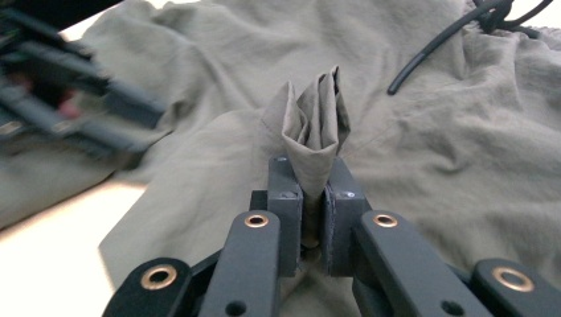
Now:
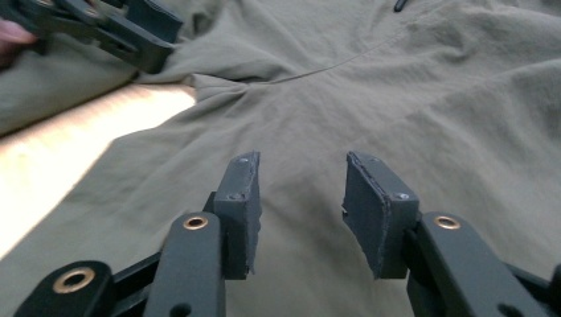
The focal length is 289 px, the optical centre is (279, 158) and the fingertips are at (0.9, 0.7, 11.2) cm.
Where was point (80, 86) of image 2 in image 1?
[58, 187]
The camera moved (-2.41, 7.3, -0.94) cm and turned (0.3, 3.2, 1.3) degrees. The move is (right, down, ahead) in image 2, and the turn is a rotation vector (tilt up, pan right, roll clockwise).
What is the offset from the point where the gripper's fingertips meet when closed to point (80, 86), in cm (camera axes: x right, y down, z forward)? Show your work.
In image 1: (58, 187)
Lens distortion: small
With the camera's turn undone = (58, 187) rotated by (-0.3, -3.2, -1.3) degrees = (32, 195)
Shift in y = 195 - 86 = 109 px
Pixels from centre = 195 - 158 = 37 px
Depth = (focal length * move down - pixels from centre * move ahead) / shift = (289 * 7.3 - 37 * (-0.94)) / 109 = (2109.7 - (-34.78)) / 109 = 2144.48 / 109 = 19.7 cm
Right of the camera ~ -13.8 cm
Down from the camera ~ -4.9 cm
Offset = (right, down, depth) - fingertips = (-13.8, -4.9, 19.7) - (0.9, 0.7, 11.2) = (-14.7, -5.6, 8.5) cm
Is that point where the fingertips would close? no
